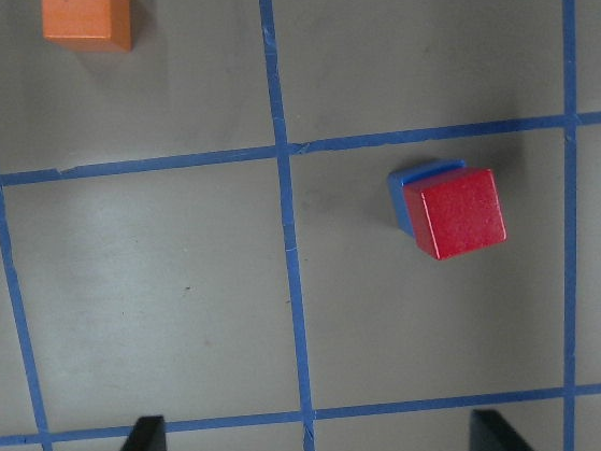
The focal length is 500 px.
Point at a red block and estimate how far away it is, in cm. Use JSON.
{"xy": [453, 206], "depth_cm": 32.9}
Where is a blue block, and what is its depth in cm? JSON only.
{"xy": [400, 178], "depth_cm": 37.5}
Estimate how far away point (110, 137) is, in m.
0.41
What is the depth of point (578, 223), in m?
0.42
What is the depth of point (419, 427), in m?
0.46
